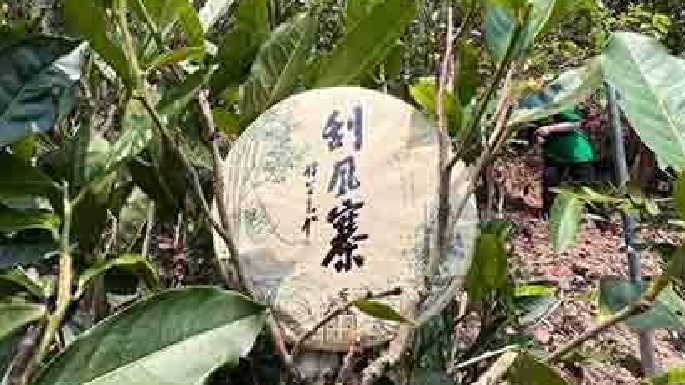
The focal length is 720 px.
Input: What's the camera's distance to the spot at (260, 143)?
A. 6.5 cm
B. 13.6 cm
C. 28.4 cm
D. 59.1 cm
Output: D
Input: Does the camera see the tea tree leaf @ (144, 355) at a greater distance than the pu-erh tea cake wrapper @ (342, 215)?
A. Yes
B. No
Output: B
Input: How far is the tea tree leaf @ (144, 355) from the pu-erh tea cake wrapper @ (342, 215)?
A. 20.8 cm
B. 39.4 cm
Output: A
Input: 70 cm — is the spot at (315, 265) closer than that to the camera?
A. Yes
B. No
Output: A
